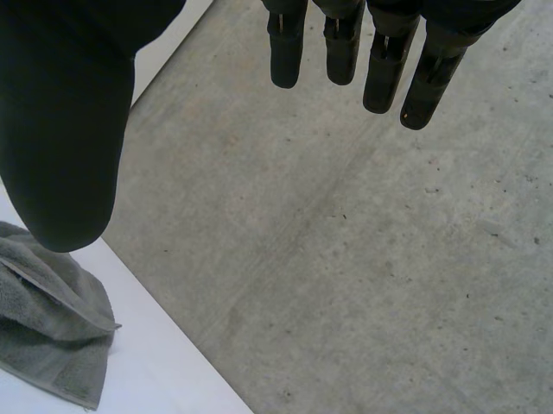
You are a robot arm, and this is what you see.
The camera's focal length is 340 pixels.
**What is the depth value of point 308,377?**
66.4 cm.

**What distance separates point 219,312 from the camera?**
74.8 cm.

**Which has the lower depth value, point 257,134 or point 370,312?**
Point 370,312.

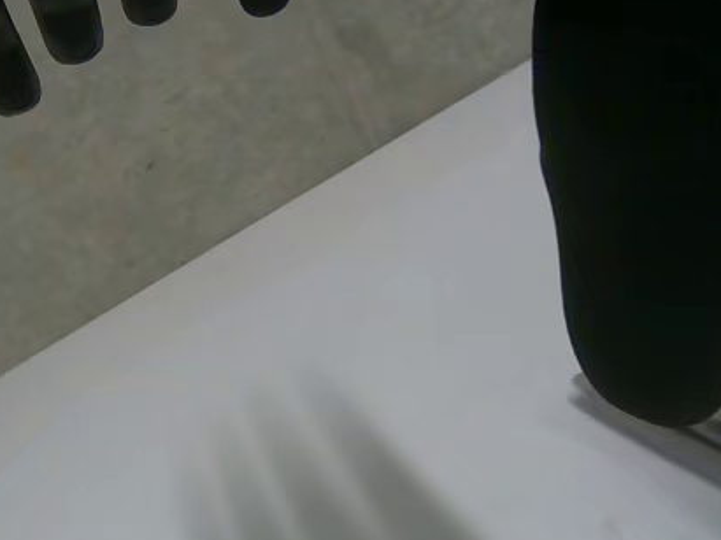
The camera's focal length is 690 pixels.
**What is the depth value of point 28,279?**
62.1 cm.

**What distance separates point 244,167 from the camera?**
66.8 cm.

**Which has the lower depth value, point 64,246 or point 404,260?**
Point 404,260.

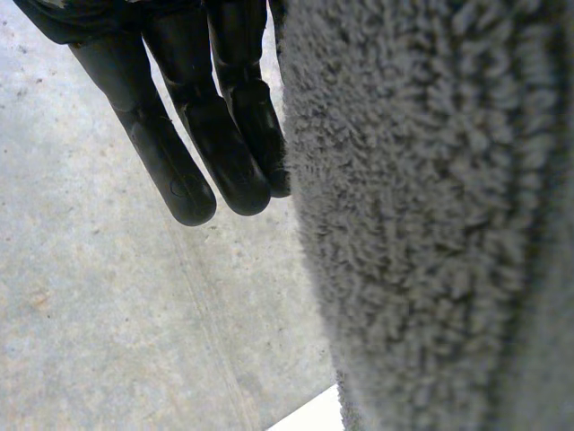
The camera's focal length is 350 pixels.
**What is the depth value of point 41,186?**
62.1 cm.

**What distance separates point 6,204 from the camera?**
59.5 cm.

